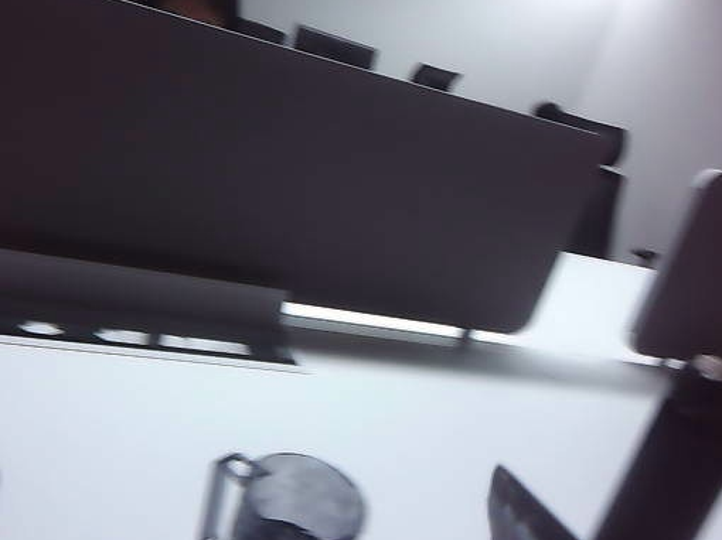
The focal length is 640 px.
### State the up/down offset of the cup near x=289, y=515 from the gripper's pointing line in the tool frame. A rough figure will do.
Down: 25 cm

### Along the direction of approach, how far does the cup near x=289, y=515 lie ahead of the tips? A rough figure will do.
About 19 cm

